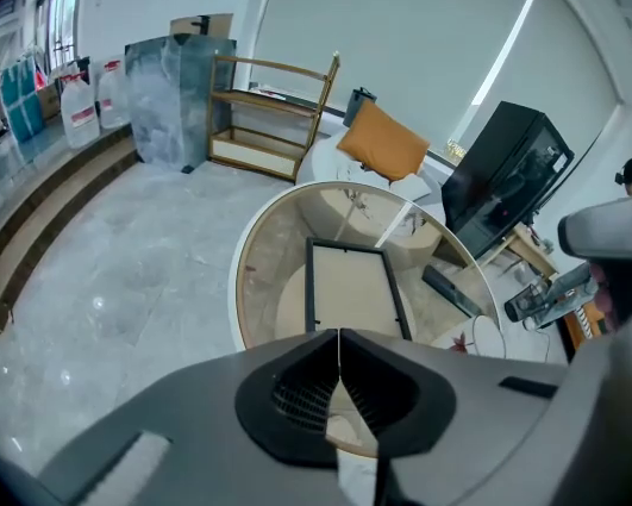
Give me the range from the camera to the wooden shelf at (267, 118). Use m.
It's roughly 1.096 m from the lens.
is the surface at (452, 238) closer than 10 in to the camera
Nope
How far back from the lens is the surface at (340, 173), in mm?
Approximately 894 mm.
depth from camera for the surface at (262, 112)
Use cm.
Approximately 107.0 cm.
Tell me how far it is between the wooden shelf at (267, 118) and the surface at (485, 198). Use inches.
Best guess: 58.7 in.
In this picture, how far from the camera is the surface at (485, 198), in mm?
Maybe 672 mm.
